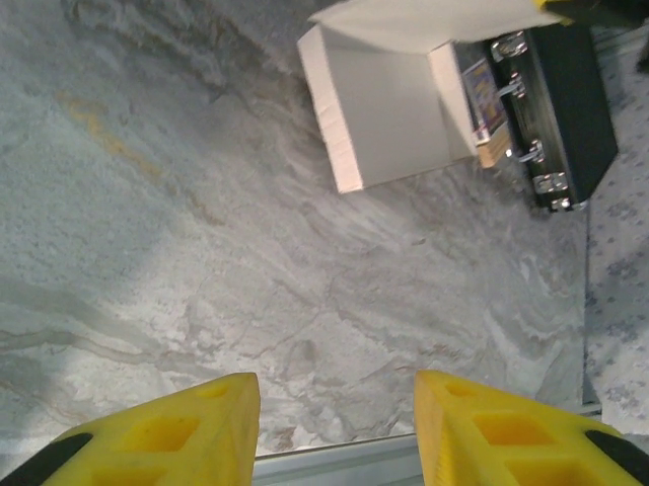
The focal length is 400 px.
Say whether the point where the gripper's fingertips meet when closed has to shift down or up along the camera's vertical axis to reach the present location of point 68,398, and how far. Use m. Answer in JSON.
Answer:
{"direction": "down", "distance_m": 0.054}

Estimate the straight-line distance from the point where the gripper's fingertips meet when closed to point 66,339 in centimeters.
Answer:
20.3

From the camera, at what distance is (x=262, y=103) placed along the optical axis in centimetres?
31.3

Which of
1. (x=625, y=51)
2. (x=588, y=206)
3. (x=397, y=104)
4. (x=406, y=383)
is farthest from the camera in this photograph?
(x=625, y=51)

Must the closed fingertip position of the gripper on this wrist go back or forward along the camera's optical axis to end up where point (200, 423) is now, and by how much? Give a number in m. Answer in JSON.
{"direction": "back", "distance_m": 0.025}

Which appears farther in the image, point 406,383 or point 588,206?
point 588,206

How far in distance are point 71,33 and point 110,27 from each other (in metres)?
0.02

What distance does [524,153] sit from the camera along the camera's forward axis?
56.0 cm

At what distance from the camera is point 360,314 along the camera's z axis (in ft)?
1.21

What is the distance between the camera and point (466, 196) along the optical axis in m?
0.48

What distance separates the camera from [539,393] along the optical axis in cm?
58.1

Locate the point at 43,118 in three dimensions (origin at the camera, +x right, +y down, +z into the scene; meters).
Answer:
(-0.163, -0.071, 0.224)

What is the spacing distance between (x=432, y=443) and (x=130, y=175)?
0.791 feet

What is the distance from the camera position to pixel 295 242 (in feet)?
1.07

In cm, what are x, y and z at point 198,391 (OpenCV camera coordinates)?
(-2.6, 3.0, 7.9)

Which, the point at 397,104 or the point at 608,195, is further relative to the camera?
the point at 608,195

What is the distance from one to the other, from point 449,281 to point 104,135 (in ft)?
1.20

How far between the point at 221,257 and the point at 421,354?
244 mm

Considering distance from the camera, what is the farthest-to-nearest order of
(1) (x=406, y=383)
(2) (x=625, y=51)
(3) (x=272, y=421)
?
(2) (x=625, y=51), (1) (x=406, y=383), (3) (x=272, y=421)

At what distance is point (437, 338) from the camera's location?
1.435 ft

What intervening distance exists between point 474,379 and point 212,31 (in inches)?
17.82

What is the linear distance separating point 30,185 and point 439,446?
0.809 ft

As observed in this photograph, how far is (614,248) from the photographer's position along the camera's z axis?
0.76m

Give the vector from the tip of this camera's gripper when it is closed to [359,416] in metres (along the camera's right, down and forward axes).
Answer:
(0.026, 0.123, 0.269)

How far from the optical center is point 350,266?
36.3 centimetres

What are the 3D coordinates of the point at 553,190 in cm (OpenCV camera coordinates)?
(31.9, -7.5, 56.4)

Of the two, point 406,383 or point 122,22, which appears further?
point 406,383
